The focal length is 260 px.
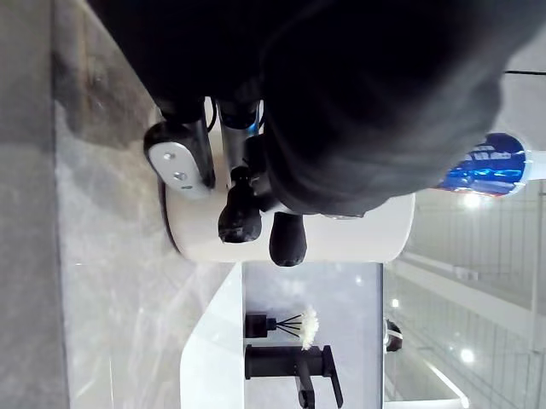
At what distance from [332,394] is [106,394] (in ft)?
1.792

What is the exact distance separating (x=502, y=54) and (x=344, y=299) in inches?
20.54

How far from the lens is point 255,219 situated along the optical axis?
103 mm

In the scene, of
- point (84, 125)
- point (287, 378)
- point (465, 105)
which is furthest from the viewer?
point (287, 378)

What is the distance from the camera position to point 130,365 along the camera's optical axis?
11.1 cm

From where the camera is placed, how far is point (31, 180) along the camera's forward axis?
6.8 centimetres

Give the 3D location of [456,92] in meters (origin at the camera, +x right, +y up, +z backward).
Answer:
(0.029, 0.020, -0.042)

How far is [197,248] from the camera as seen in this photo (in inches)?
6.16

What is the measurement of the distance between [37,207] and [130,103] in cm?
6.4

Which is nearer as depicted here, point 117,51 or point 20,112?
point 20,112

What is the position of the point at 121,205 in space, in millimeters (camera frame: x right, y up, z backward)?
(-66, 3, -107)

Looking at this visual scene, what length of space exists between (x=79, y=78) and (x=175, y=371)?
0.156 meters

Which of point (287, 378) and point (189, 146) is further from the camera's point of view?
point (287, 378)

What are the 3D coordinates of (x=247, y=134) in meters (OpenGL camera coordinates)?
(-0.013, 0.033, -0.107)

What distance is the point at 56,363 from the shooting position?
75mm

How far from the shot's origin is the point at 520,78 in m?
0.573

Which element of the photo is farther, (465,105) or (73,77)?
(73,77)

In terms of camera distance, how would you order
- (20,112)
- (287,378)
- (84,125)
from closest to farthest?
(20,112), (84,125), (287,378)

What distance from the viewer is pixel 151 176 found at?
5.14 inches

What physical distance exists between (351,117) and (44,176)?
0.275 ft

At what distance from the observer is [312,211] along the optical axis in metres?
0.076

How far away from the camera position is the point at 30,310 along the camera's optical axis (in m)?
0.067

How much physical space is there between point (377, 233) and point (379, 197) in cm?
12.8
